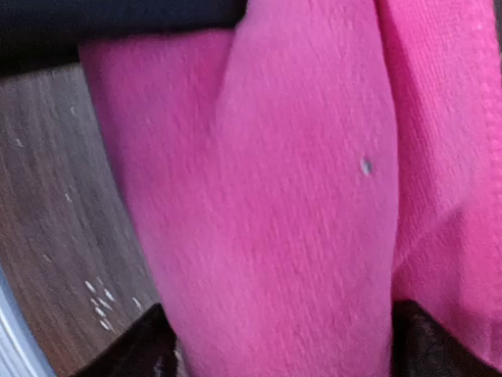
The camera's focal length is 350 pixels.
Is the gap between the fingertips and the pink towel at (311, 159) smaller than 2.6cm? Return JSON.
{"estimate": false}
